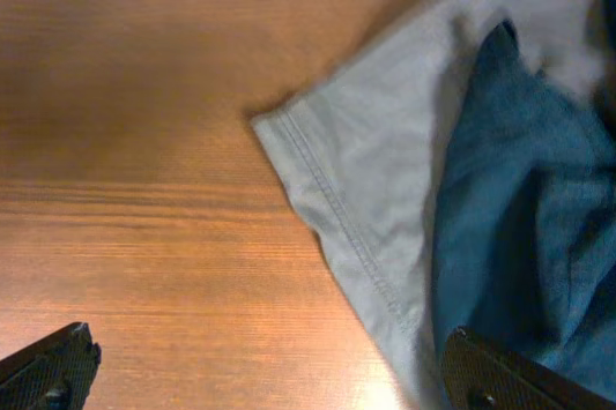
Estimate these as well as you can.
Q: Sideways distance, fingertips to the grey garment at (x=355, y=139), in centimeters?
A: Measured sideways from the fingers, the position of the grey garment at (x=355, y=139) is 6.8 cm right.
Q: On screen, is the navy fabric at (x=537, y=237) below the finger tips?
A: No.
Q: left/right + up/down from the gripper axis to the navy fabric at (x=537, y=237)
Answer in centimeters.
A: The alignment correction needed for the navy fabric at (x=537, y=237) in the gripper frame is 18.1 cm right and 5.1 cm down.
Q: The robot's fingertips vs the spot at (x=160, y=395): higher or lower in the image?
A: In the image, the robot's fingertips appear higher than the spot at (x=160, y=395).
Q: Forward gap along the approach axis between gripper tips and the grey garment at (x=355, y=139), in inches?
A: The remaining forward travel before the fingers are even with the grey garment at (x=355, y=139) is 8.8 in.
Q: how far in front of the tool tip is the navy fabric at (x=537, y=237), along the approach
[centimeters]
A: The fingertips would draw even with the navy fabric at (x=537, y=237) after a forward move of 14.9 cm.
